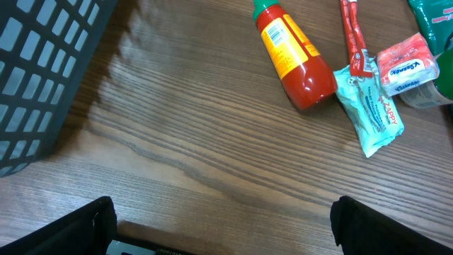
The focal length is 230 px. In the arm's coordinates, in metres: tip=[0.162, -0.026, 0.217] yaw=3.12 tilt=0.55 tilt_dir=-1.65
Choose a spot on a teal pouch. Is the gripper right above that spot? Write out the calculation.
Teal pouch: at (370, 108)
Spot straight below the gripper: (219, 166)
Gap right in the picture ≈ 0.202 m
Gap up in the picture ≈ 0.081 m
Picture right, in the arm's axes = (cos(yaw), sin(yaw)) = (cos(3.12), sin(3.12)) = (-1.000, 0.022)
Picture up, in the arm's axes = (-sin(yaw), cos(yaw)) = (-0.022, -1.000)
Move = gap right * picture right + gap up * picture up = 0.202 * (-1.000, 0.022) + 0.081 * (-0.022, -1.000) = (-0.204, -0.077) m
Goal = tip + move = (0.162, -0.026) + (-0.204, -0.077) = (-0.042, -0.103) m
Length of the move = sqrt((-0.204)^2 + (-0.077)^2) = 0.218 m
Lined up (within 0.02 m)? 0.218 >= 0.02, so no
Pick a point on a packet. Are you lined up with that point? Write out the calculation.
Packet: at (408, 66)
Spot straight below the gripper: (219, 166)
Gap right in the picture ≈ 0.232 m
Gap up in the picture ≈ 0.130 m
Picture right, in the arm's axes = (cos(yaw), sin(yaw)) = (cos(3.12), sin(3.12)) = (-1.000, 0.022)
Picture up, in the arm's axes = (-sin(yaw), cos(yaw)) = (-0.022, -1.000)
Move = gap right * picture right + gap up * picture up = 0.232 * (-1.000, 0.022) + 0.130 * (-0.022, -1.000) = (-0.235, -0.125) m
Goal = tip + move = (0.162, -0.026) + (-0.235, -0.125) = (-0.073, -0.151) m
Length of the move = sqrt((-0.235)^2 + (-0.125)^2) = 0.266 m
Lined up (within 0.02 m)? 0.266 >= 0.02, so no
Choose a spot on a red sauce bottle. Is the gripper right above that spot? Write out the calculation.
Red sauce bottle: at (304, 71)
Spot straight below the gripper: (219, 166)
Gap right in the picture ≈ 0.102 m
Gap up in the picture ≈ 0.122 m
Picture right, in the arm's axes = (cos(yaw), sin(yaw)) = (cos(3.12), sin(3.12)) = (-1.000, 0.022)
Picture up, in the arm's axes = (-sin(yaw), cos(yaw)) = (-0.022, -1.000)
Move = gap right * picture right + gap up * picture up = 0.102 * (-1.000, 0.022) + 0.122 * (-0.022, -1.000) = (-0.105, -0.120) m
Goal = tip + move = (0.162, -0.026) + (-0.105, -0.120) = (0.057, -0.146) m
Length of the move = sqrt((-0.105)^2 + (-0.120)^2) = 0.159 m
Lined up (within 0.02 m)? 0.159 >= 0.02, so no
